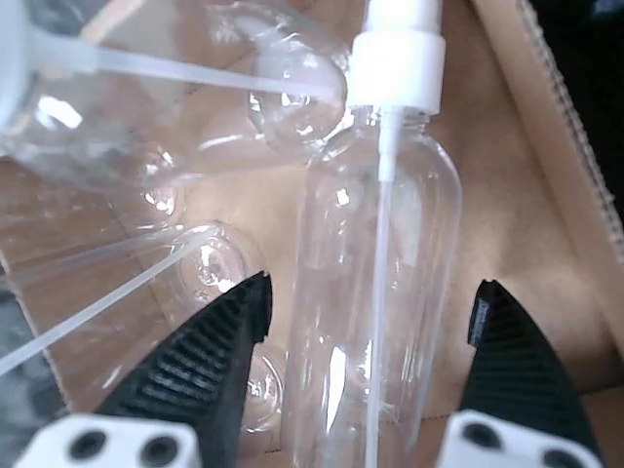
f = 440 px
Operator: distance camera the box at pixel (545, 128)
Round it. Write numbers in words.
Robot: nine centimetres
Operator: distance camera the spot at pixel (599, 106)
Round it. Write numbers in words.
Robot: eleven centimetres
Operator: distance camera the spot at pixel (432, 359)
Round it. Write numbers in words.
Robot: fourteen centimetres
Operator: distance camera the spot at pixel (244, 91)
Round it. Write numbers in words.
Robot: fifteen centimetres
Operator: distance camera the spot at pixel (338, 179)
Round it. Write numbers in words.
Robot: fourteen centimetres
